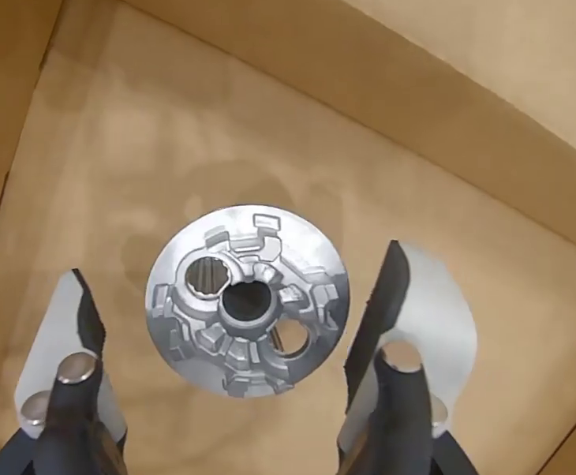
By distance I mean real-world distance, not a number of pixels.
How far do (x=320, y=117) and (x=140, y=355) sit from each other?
143mm

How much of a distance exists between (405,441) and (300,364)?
0.062m

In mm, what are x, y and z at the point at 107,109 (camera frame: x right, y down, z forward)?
(-78, -55, 154)

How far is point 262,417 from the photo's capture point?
0.652 feet

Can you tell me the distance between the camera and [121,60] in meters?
0.151

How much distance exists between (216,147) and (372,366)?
0.118 m

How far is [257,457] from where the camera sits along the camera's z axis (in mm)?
200

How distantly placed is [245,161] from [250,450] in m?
0.151

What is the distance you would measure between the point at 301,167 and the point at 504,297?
12.8 centimetres

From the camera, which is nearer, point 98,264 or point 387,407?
point 387,407

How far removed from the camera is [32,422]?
72 mm

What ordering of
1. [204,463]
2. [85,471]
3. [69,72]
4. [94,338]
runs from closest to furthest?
[85,471]
[94,338]
[69,72]
[204,463]

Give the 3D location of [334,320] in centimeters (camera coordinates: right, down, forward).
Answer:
(1.4, 2.7, 12.5)

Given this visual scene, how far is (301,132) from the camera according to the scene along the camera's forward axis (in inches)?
6.73

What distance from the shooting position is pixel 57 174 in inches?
6.16

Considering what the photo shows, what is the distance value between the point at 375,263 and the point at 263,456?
11.9cm

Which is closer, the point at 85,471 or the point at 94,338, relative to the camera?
the point at 85,471

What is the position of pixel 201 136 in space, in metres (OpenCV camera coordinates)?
(-0.039, -0.044, 0.164)

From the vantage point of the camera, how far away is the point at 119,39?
0.149 m

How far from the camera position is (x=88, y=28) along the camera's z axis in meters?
0.146

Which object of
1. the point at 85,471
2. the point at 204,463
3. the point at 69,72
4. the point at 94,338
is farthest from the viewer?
the point at 204,463

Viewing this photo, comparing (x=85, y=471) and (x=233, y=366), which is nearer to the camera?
(x=85, y=471)

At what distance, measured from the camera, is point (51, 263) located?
16.4cm
